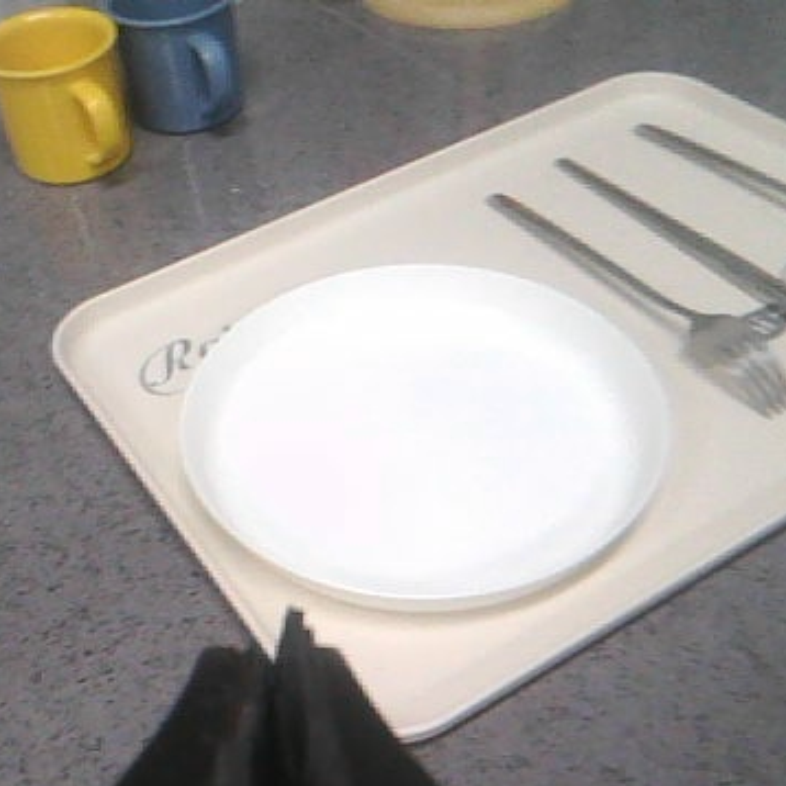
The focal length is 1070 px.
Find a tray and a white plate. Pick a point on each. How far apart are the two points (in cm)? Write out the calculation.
Tray: pixel (745, 473), depth ~ 40.0 cm
White plate: pixel (429, 438), depth ~ 42.3 cm
Offset in the image plane ~ 11.4 cm
Depth offset = 42.3 - 40.0 = 2.3 cm
Total distance = sqrt(offset in the image plane**2 + depth offset**2) = sqrt(11.4**2 + 2.3**2) = 11.6 cm
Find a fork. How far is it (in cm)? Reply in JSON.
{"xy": [725, 345], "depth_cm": 43.8}
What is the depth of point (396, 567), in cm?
38.0
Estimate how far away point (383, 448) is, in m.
0.42
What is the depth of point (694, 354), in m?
0.45
